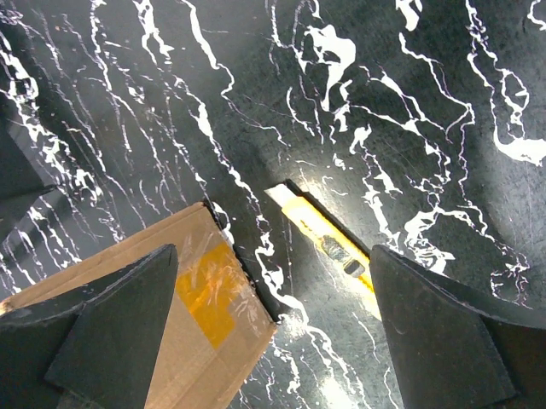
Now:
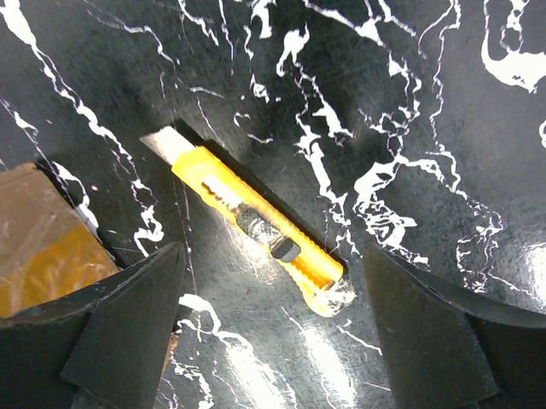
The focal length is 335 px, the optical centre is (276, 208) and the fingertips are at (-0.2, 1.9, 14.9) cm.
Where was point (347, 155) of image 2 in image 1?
[399, 205]
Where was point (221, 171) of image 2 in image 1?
[312, 213]
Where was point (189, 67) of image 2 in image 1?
[296, 148]
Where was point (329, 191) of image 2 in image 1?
[387, 229]
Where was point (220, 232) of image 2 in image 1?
[311, 253]
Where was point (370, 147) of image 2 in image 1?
[415, 201]
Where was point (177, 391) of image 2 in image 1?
[274, 369]
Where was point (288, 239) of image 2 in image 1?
[356, 260]
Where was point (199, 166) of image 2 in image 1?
[299, 209]
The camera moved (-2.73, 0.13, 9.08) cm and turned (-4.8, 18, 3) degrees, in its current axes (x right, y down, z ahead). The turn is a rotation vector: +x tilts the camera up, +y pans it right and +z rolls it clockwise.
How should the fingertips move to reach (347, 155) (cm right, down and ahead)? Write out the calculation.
Match in image 1: (399, 205)
Lens distortion: small
Without the rotation = (399, 205) rotated by (4.8, -18, -3) degrees = (288, 174)
Shift in x = 288 - 347 = -59 px
Pixels from centre = 288 - 276 = 12 px
Depth = (focal length * move right - pixels from centre * move ahead) / shift = (335 * (-2.73) - 12 * 9.08) / (-59) = (-914.55 - 108.96) / (-59) = -1023.51 / (-59) = 17.3 cm
Right of the camera = (x - centre x) * depth / focal length = (347 - 276) * 17.3 / 335 = 3.7 cm
Down from the camera = (y - centre y) * depth / focal length = (155 - 208) * 17.3 / 335 = -2.7 cm
Offset = (right, down, depth) - fingertips = (3.7, -2.7, 17.3) - (-0.2, 1.9, 14.9) = (3.9, -4.6, 2.4) cm
Is that point where the fingertips would close? no
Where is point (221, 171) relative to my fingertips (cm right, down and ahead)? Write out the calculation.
Match in image 1: (312, 213)
Lens distortion: small
Without the rotation = (312, 213) rotated by (4.8, -18, -3) degrees = (205, 185)
Shift in x = 205 - 221 = -16 px
Pixels from centre = 205 - 276 = -71 px
Depth = (focal length * move right - pixels from centre * move ahead) / shift = (335 * (-2.73) - (-71) * 9.08) / (-16) = (-914.55 - (-644.68)) / (-16) = -269.87 / (-16) = 16.9 cm
Right of the camera = (x - centre x) * depth / focal length = (221 - 276) * 16.9 / 335 = -2.8 cm
Down from the camera = (y - centre y) * depth / focal length = (171 - 208) * 16.9 / 335 = -1.9 cm
Offset = (right, down, depth) - fingertips = (-2.8, -1.9, 16.9) - (-0.2, 1.9, 14.9) = (-2.6, -3.8, 2.0) cm
Is that point where the fingertips would close? no
